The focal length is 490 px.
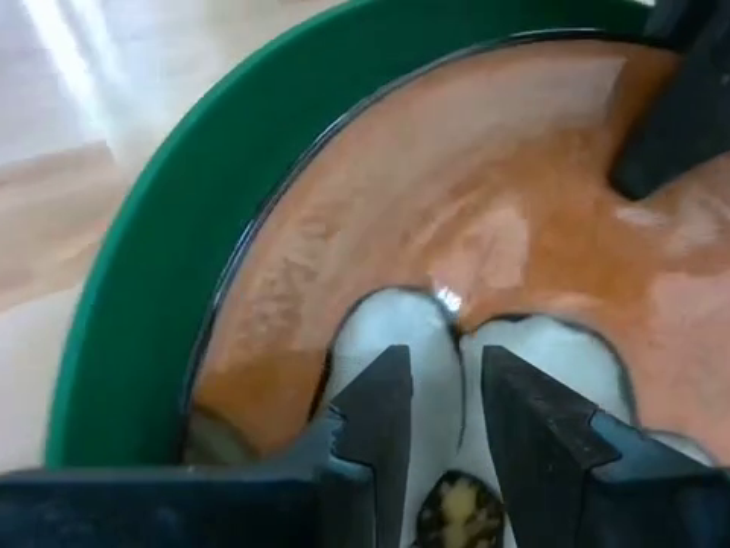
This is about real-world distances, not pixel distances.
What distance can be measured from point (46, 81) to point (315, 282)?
0.114 m

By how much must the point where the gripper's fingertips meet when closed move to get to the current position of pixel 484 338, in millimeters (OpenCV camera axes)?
(15, -2, 27)

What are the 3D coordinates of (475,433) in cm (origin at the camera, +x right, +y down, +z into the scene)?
(2.9, 4.1, 12.6)

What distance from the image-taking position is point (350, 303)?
0.132 m

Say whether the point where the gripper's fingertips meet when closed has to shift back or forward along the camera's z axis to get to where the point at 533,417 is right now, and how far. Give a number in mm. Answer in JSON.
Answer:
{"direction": "back", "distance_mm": 37}

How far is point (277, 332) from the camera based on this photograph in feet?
0.409

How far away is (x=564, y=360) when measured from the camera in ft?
0.438

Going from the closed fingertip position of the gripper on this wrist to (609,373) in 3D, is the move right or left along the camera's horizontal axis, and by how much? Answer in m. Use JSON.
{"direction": "right", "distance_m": 0.051}

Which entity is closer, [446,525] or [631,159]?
[446,525]

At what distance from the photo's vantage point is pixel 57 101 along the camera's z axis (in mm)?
161

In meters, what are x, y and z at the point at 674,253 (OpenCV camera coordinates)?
(0.097, -0.006, 0.147)

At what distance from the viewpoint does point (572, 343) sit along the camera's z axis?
13.6 cm

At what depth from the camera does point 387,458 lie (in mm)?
60

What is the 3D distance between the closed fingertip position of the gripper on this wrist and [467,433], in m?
0.028

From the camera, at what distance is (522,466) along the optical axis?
0.251 ft

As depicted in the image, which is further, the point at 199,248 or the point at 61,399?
the point at 199,248

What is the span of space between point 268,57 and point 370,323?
0.226 ft

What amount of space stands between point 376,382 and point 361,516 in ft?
0.130

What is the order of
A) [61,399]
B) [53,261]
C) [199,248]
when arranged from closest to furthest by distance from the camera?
[61,399]
[199,248]
[53,261]

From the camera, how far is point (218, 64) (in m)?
0.180

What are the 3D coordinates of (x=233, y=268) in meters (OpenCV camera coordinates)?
(-0.032, -0.001, 0.124)

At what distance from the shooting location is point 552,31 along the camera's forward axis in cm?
13.9

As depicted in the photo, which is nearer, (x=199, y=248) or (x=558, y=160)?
(x=199, y=248)

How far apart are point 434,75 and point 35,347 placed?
0.413ft

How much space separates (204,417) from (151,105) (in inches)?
4.21

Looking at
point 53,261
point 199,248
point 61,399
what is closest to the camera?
point 61,399

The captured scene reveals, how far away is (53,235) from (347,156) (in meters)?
0.085
